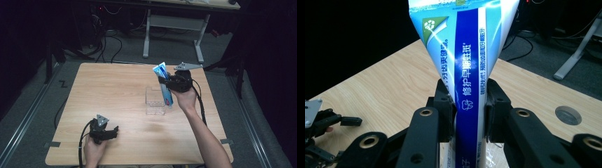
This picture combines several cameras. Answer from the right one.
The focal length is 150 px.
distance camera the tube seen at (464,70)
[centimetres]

7.8 centimetres

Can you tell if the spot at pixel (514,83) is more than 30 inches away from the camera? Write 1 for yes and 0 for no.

0

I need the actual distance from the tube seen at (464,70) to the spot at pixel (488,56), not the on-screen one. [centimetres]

1.4 centimetres

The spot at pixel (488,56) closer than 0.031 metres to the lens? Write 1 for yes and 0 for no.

0

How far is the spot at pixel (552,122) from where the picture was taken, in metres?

0.321 metres

